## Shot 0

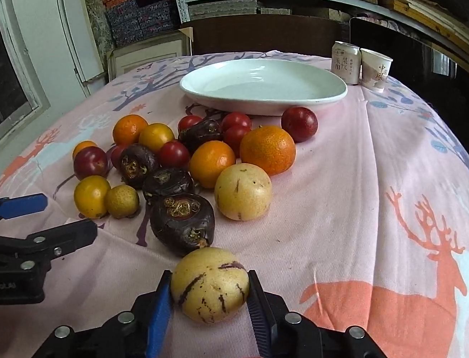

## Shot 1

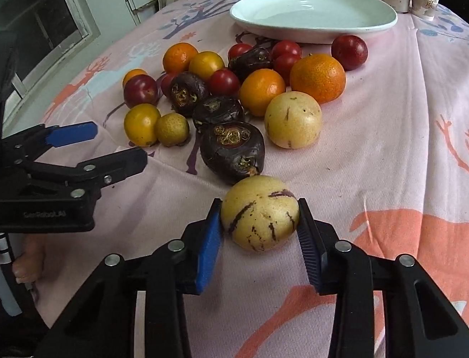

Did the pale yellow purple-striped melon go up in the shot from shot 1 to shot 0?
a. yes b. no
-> b
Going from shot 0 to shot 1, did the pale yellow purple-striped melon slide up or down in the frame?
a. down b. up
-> b
